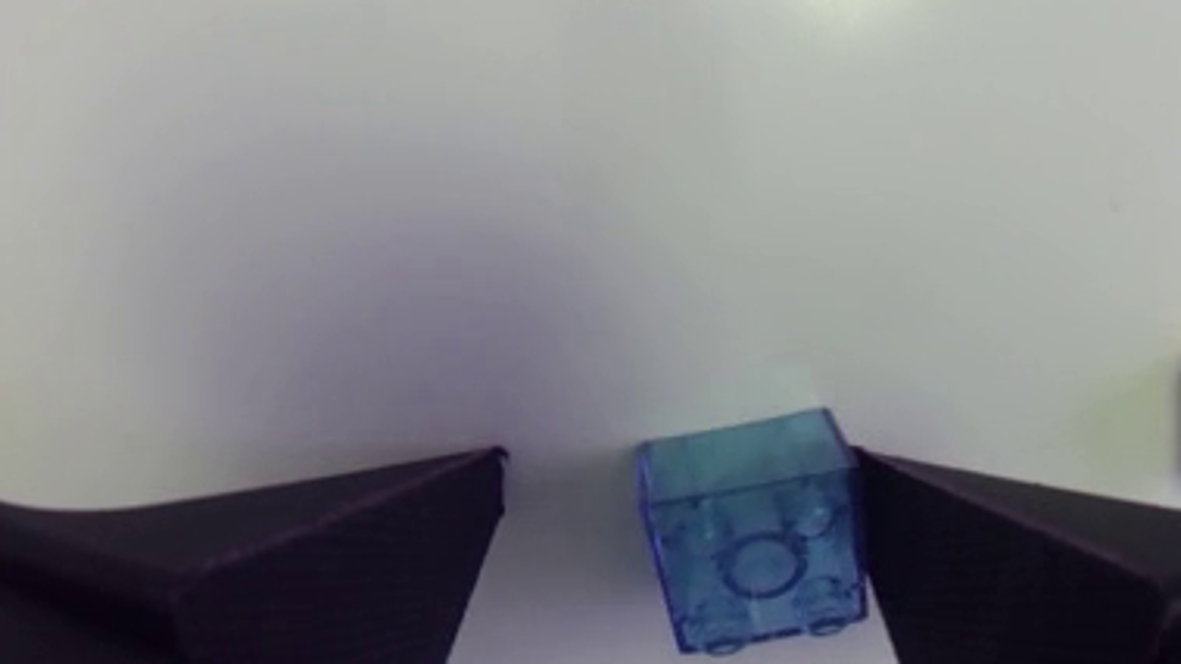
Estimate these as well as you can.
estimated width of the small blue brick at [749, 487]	32 millimetres
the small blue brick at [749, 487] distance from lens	103 millimetres
